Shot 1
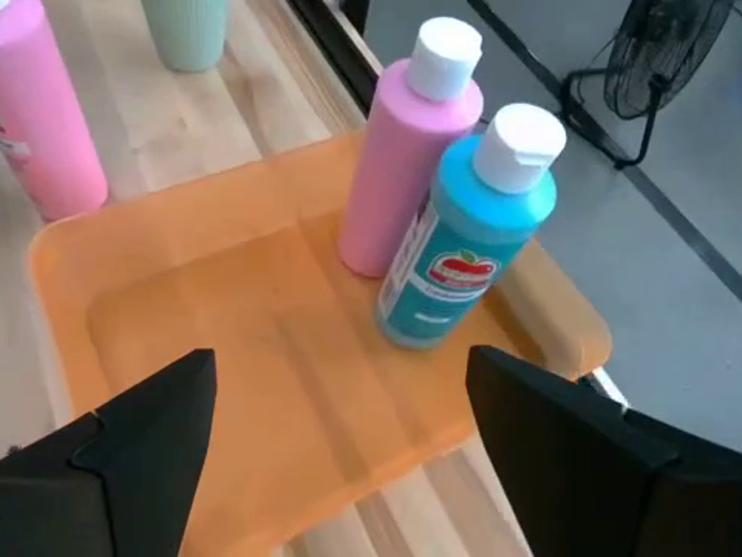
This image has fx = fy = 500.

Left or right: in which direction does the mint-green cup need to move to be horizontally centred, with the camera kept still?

Right

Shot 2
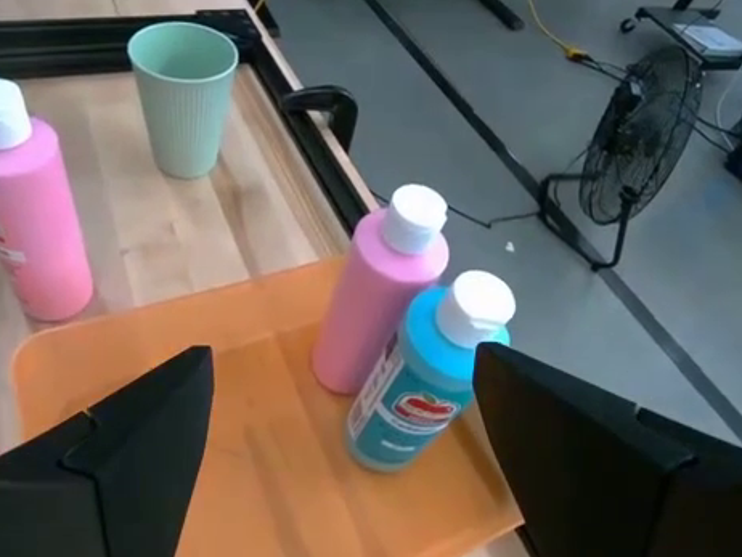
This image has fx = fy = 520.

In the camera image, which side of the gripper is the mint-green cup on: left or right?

Left

